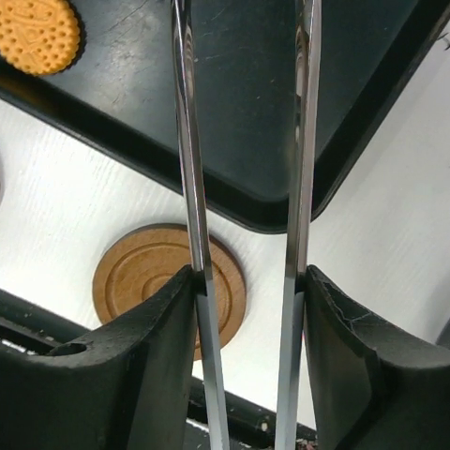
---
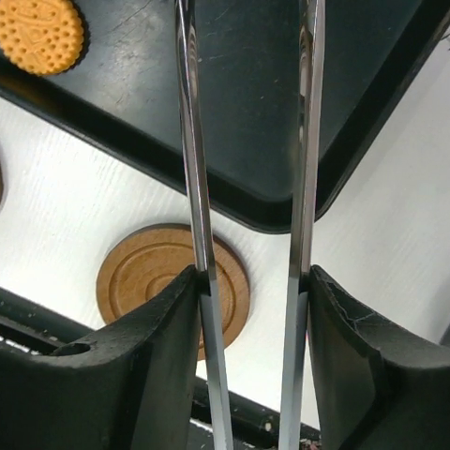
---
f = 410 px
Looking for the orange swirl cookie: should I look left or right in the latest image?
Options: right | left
left
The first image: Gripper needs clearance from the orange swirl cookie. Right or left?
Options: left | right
right
